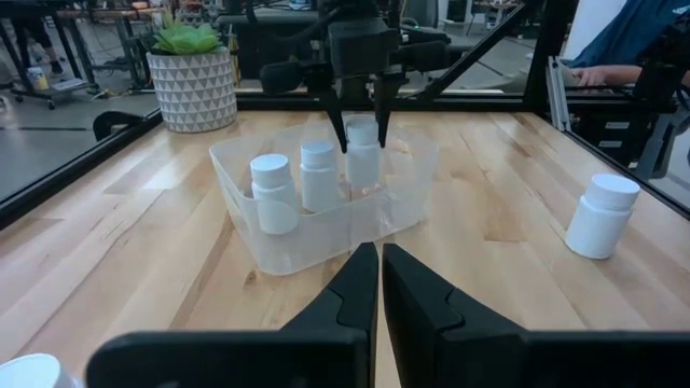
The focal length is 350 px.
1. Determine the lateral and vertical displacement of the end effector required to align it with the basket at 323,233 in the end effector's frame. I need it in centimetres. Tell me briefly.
You'd move 3.2 cm to the left and 7.7 cm down.
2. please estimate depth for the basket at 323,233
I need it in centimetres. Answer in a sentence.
Relative to the camera, the basket at 323,233 sits at a depth of 30.4 cm.
